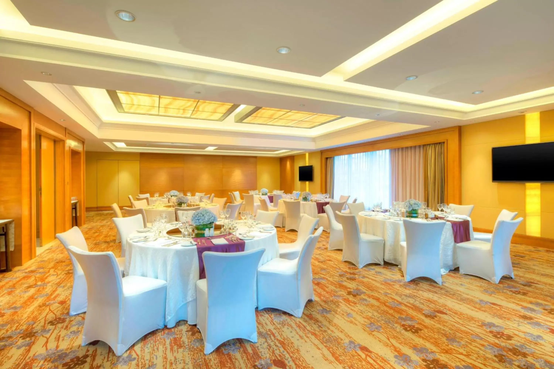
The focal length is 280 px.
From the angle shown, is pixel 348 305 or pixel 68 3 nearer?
pixel 68 3

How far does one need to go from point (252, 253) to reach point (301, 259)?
86cm

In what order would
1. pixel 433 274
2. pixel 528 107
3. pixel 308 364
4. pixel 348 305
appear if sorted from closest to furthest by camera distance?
pixel 308 364 < pixel 348 305 < pixel 433 274 < pixel 528 107

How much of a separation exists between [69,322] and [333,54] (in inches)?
168

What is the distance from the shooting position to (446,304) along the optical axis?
10.7 ft

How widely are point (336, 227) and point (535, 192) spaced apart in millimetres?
4387

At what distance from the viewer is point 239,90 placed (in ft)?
13.8

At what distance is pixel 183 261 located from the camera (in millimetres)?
2834

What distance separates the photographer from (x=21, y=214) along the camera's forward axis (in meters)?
4.69

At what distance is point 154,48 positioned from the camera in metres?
3.70

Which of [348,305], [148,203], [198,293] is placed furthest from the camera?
[148,203]

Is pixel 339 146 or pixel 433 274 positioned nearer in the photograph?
pixel 433 274

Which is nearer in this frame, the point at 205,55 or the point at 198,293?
the point at 198,293

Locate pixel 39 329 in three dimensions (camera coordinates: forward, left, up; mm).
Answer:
(2740, 2357, -1442)

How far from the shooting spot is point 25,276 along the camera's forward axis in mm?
4223

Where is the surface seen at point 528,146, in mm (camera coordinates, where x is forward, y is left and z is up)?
(5785, -5274, 802)

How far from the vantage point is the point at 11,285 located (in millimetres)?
3854

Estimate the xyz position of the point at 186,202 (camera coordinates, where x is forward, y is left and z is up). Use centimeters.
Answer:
(679, 221, -45)

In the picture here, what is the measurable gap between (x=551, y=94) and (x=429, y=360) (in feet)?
18.6

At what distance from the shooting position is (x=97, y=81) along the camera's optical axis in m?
3.76

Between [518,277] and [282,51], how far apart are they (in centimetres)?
470

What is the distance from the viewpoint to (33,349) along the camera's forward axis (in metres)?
2.44

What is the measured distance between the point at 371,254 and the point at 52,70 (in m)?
5.25
